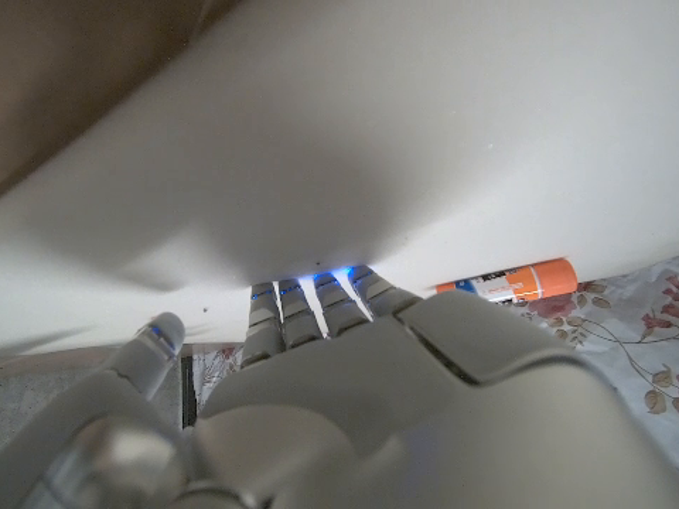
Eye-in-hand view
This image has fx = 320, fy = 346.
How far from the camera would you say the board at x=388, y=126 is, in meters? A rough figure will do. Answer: 0.07
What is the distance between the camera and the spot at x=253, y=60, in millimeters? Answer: 49
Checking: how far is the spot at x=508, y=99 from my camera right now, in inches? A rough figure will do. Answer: 3
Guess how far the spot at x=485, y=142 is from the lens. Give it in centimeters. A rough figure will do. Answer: 8
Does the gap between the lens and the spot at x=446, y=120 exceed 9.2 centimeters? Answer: no
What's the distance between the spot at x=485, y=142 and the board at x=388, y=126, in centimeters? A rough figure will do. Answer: 3
